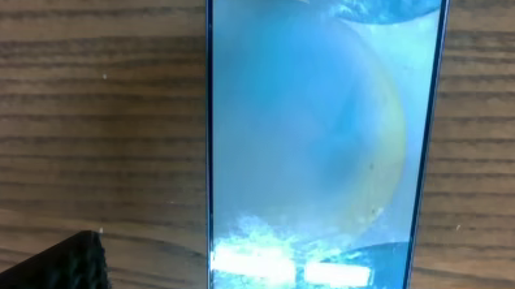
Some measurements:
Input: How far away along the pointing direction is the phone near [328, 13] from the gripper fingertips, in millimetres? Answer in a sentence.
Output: Moving straight along its axis, the tool tip reaches the level of the phone near [328, 13] after 61 millimetres.
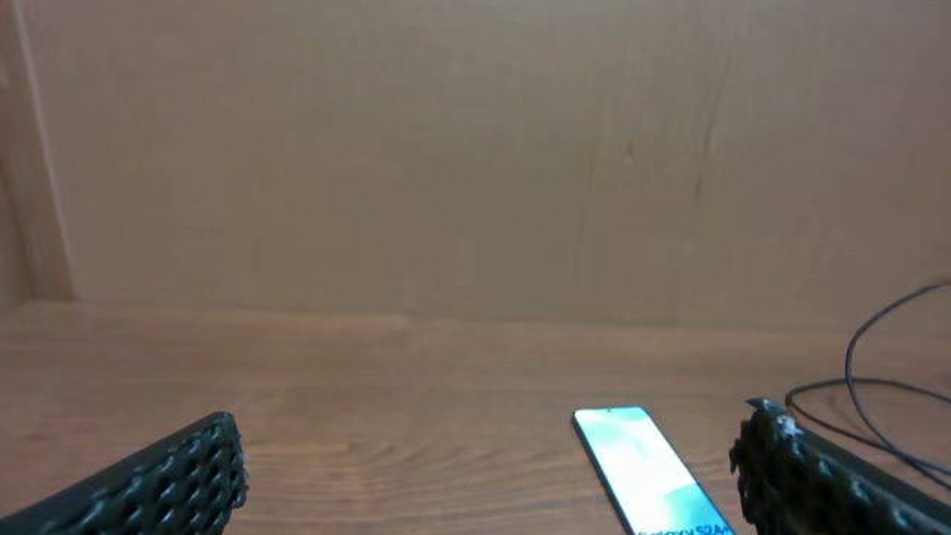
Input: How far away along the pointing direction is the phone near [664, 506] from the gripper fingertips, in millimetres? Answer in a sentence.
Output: Moving straight along its axis, the tool tip reaches the level of the phone near [664, 506] after 177 millimetres.
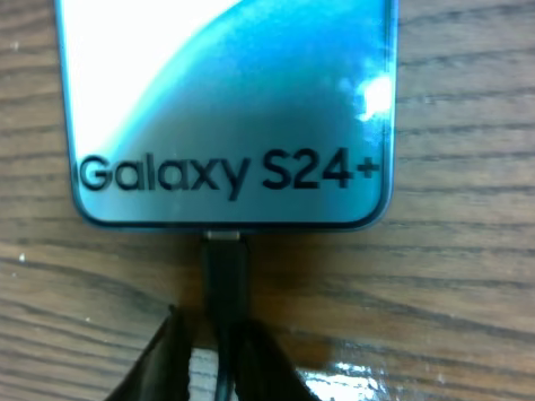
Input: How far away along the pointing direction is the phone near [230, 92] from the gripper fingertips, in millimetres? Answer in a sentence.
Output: Moving straight along its axis, the tool tip reaches the level of the phone near [230, 92] after 13 millimetres.
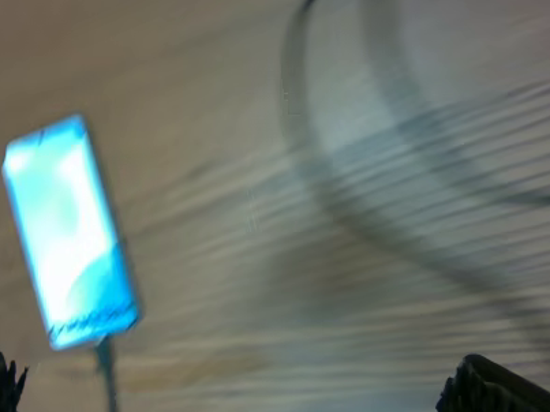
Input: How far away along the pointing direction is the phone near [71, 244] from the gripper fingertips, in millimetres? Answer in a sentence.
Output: Moving straight along its axis, the tool tip reaches the level of the phone near [71, 244] after 211 millimetres.
